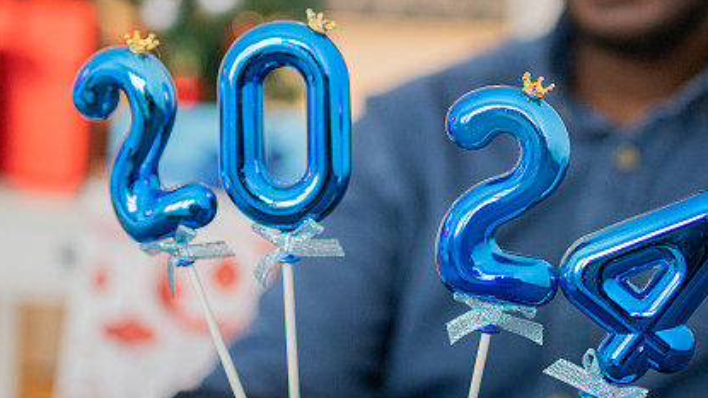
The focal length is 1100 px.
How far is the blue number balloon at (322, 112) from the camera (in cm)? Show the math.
Endpoints: (283, 20), (287, 230)
Real size ≈ 7.6 cm
Size in pixels = √((287 - 283)² + (230 - 20)²) = 210 px
Distance from the camera = focal length × real size / size in pixels = 1100 × 7.6 / 210 = 39.8 cm
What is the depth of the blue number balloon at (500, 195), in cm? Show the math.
Endpoints: (513, 86), (490, 301)
Real size ≈ 7.5 cm
Size in pixels = √((513 - 490)² + (301 - 86)²) = 216 px
Distance from the camera = focal length × real size / size in pixels = 1100 × 7.5 / 216 = 38.2 cm
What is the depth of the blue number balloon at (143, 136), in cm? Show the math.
Endpoints: (106, 48), (175, 233)
Real size ≈ 7.4 cm
Size in pixels = √((175 - 106)² + (233 - 48)²) = 197 px
Distance from the camera = focal length × real size / size in pixels = 1100 × 7.4 / 197 = 41.3 cm
